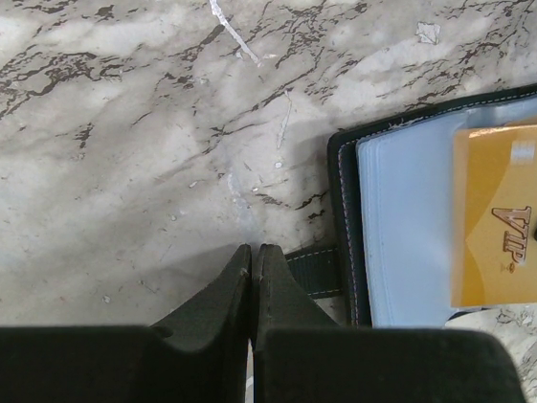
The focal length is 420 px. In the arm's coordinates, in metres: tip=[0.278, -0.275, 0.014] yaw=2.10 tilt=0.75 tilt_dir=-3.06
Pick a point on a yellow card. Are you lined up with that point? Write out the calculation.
Yellow card: at (519, 207)
Spot straight below the gripper: (253, 250)
Gap right in the picture ≈ 0.111 m
Gap up in the picture ≈ 0.012 m
Picture right, in the arm's axes = (cos(yaw), sin(yaw)) = (cos(2.10), sin(2.10)) = (-0.505, 0.863)
Picture up, in the arm's axes = (-sin(yaw), cos(yaw)) = (-0.863, -0.505)
Move = gap right * picture right + gap up * picture up = 0.111 * (-0.505, 0.863) + 0.012 * (-0.863, -0.505) = (-0.066, 0.090) m
Goal = tip + move = (0.278, -0.275) + (-0.066, 0.090) = (0.212, -0.185) m
Length of the move = sqrt((-0.066)^2 + 0.090^2) = 0.112 m
Lined up (within 0.02 m)? 0.112 >= 0.02, so no
